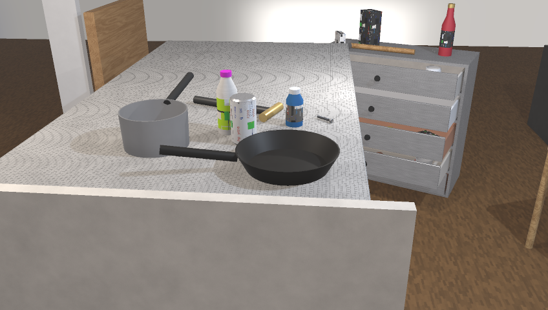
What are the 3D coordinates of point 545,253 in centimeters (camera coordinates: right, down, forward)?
(109.5, 39.8, 202.5)

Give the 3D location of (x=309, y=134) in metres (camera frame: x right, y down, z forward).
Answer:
(0.087, -0.050, 1.241)

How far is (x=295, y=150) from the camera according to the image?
4.076 ft

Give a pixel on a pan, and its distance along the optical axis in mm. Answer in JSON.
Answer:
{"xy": [274, 155], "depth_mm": 1212}

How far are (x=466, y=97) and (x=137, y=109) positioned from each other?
1606mm

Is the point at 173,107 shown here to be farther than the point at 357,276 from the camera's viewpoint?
Yes

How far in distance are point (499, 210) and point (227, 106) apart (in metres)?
1.600

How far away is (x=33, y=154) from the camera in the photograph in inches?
48.81

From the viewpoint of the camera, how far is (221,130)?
134.5cm

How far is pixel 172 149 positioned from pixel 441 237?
4.719ft

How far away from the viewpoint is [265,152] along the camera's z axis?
4.032 feet

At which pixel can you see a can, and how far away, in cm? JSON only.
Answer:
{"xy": [242, 116], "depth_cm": 124.2}

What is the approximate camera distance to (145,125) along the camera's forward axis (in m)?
1.177

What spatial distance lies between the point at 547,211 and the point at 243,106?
5.795ft

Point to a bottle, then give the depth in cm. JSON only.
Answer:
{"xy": [294, 108], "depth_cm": 137.0}

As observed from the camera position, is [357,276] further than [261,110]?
No

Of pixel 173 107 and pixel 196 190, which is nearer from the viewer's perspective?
pixel 196 190

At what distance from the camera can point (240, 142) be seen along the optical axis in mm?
1186

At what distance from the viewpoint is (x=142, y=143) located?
1.199 metres

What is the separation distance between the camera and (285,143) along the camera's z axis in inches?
49.27
